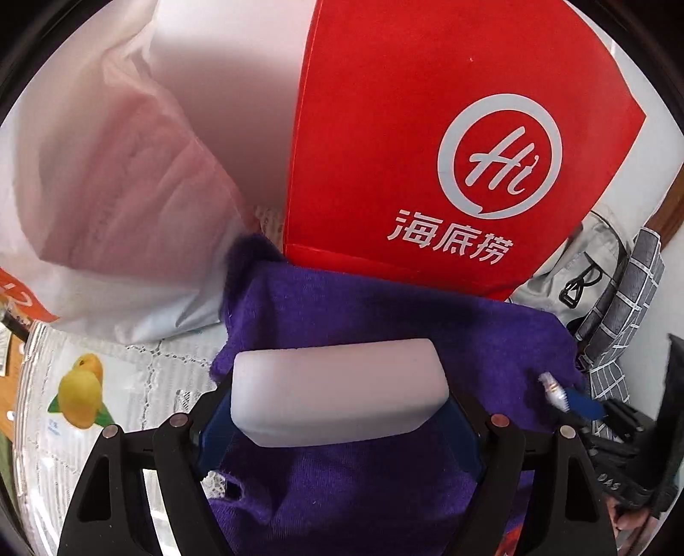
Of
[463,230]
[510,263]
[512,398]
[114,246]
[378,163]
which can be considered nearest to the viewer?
[114,246]

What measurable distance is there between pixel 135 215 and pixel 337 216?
11.3cm

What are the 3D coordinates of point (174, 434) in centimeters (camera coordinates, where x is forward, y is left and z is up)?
(6.1, 5.0, -4.2)

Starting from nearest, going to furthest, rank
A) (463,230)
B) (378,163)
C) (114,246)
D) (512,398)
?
(114,246), (378,163), (463,230), (512,398)

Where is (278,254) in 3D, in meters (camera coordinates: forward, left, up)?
(0.185, 0.043, 0.031)

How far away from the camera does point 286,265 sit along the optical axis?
0.19m

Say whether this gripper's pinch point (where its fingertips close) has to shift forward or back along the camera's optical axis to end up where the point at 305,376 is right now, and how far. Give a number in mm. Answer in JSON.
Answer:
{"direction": "back", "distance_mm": 41}

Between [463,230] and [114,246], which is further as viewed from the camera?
[463,230]

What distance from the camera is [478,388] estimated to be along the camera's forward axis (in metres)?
0.20

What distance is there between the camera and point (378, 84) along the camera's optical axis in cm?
8.6

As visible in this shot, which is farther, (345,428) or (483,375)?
(483,375)

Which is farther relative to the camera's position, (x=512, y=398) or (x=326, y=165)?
(x=512, y=398)

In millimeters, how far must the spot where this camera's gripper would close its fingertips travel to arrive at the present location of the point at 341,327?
68

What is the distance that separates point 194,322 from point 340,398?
12.8 cm

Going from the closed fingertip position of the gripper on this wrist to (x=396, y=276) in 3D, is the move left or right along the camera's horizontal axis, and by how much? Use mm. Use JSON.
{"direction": "right", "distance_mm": 46}

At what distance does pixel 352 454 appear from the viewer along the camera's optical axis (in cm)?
15.6

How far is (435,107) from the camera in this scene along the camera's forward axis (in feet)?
0.30

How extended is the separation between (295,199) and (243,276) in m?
0.07

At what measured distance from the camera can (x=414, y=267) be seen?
0.19m

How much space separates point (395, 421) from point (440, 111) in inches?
5.36

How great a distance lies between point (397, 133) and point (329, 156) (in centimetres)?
3.6

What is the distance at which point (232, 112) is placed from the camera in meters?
0.18

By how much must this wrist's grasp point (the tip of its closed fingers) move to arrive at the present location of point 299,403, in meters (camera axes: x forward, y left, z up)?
(-0.048, 0.013, -0.001)

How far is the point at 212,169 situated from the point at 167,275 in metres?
0.07

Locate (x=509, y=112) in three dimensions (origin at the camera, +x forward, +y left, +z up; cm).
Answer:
(8.4, -8.5, 9.1)

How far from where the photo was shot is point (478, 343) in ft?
0.74

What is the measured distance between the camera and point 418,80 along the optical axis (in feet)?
0.27
